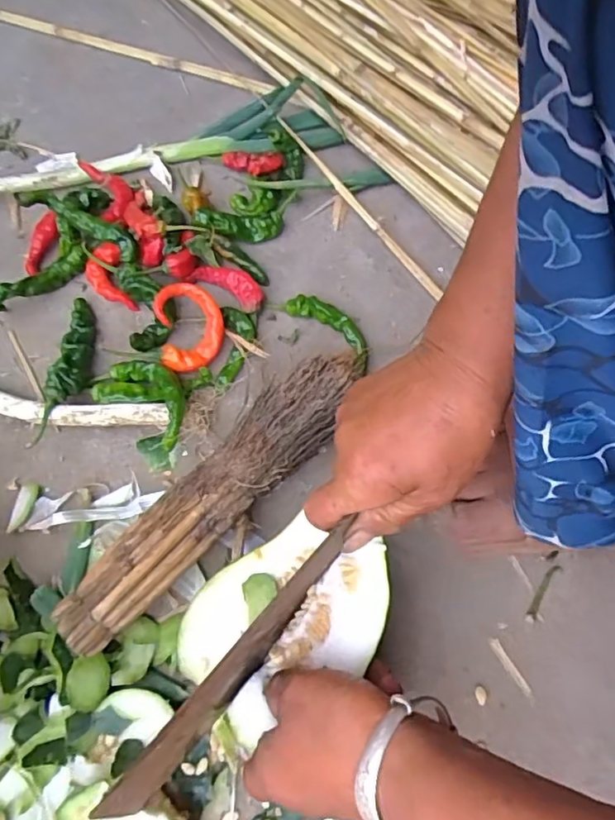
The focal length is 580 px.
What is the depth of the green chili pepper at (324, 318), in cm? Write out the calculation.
Edge pixels: (274, 305), (366, 371)
Actual size across the line of sight ≈ 9.4 cm
Size in pixels = √((366 − 274)² + (371 − 305)²) = 113 px
Distance from the camera = focal length × actual size ÷ size in pixels = 580 × 9.4 ÷ 113 = 48.2 cm
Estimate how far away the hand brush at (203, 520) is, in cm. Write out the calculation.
Edge pixels: (66, 645), (358, 354)
Actual size across the line of sight ≈ 28.7 cm
Size in pixels = √((358 − 66)² + (645 − 354)²) = 412 px
Distance from the camera = focal length × actual size ÷ size in pixels = 580 × 28.7 ÷ 412 = 40.4 cm
